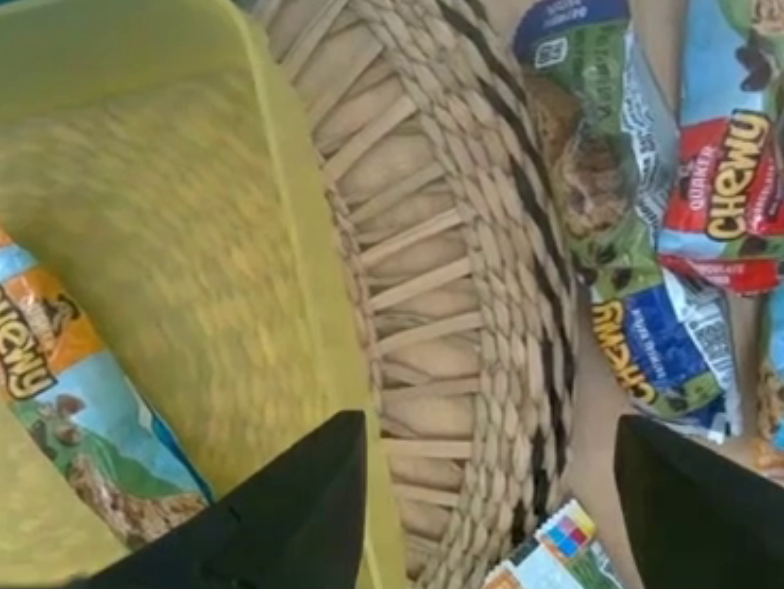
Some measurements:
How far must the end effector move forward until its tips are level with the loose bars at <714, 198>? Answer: about 8.6 cm
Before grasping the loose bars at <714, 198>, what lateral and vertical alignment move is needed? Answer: 6.5 cm to the right / 2.4 cm up
